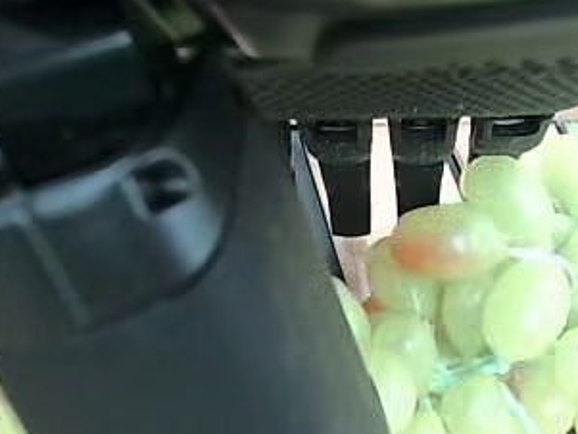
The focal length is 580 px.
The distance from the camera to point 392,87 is 7.3 centimetres.
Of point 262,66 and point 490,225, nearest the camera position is point 262,66.
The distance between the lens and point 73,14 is 5.5 centimetres.
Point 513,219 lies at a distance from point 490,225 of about 0.6 centimetres.
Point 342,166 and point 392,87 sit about 6.0 centimetres from each other.
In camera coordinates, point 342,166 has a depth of 13.3 centimetres.
